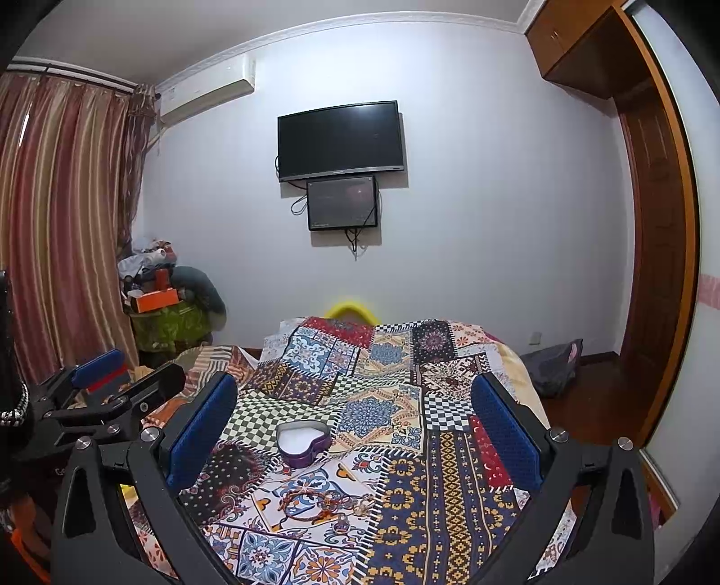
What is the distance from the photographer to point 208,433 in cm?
8.0

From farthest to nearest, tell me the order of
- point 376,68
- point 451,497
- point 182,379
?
point 376,68, point 451,497, point 182,379

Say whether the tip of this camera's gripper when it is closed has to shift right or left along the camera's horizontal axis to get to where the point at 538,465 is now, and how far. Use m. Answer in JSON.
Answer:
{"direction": "right", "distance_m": 0.055}

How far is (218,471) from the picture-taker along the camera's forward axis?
1.195ft

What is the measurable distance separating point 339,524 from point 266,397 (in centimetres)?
43.5

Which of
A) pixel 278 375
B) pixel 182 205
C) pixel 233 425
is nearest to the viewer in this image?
pixel 233 425

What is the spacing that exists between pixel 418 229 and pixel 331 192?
0.529 m

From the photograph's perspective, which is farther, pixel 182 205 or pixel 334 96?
pixel 182 205

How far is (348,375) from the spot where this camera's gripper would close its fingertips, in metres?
0.667

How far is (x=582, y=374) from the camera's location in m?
1.374

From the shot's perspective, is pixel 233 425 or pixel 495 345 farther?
pixel 495 345

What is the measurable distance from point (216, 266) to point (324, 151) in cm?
105.4

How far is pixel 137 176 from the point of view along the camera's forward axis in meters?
1.598

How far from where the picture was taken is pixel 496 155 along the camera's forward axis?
1.314 meters

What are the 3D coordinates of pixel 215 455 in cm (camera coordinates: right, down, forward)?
(-25.2, 29.5, 41.5)

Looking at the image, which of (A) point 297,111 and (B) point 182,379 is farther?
(A) point 297,111

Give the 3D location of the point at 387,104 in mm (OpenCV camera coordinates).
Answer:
(207, -1093, 1293)

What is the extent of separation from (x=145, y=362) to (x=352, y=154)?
1.921 metres

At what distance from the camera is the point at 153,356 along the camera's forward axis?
1.514 metres

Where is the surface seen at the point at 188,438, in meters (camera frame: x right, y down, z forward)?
(-0.050, 0.044, 0.068)

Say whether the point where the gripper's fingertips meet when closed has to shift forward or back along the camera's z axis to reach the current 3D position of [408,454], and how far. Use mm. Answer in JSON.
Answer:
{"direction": "forward", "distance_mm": 257}

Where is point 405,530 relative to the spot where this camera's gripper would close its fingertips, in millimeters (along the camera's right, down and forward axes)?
(60, 226, 98)

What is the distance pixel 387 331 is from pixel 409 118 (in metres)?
1.231

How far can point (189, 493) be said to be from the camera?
0.303m

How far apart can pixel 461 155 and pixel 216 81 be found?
1709 mm

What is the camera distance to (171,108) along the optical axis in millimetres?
1421

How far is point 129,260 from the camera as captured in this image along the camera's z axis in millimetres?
1548
